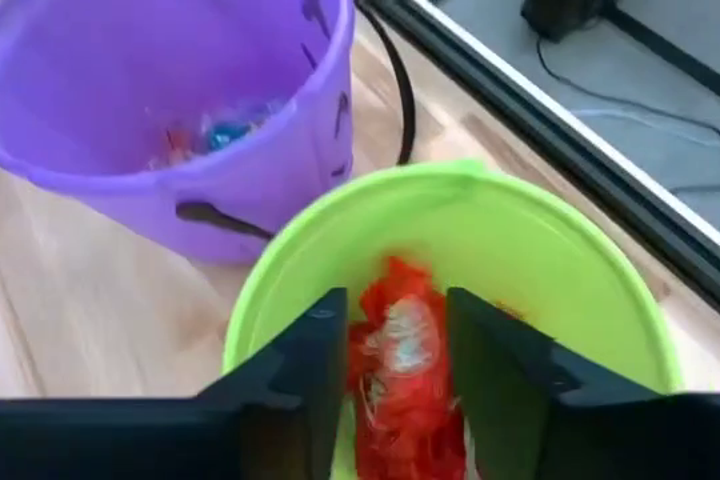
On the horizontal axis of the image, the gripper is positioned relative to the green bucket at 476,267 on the left.
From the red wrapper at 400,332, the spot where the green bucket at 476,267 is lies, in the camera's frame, 40 millimeters right, 27 millimeters up and 24 millimeters forward.
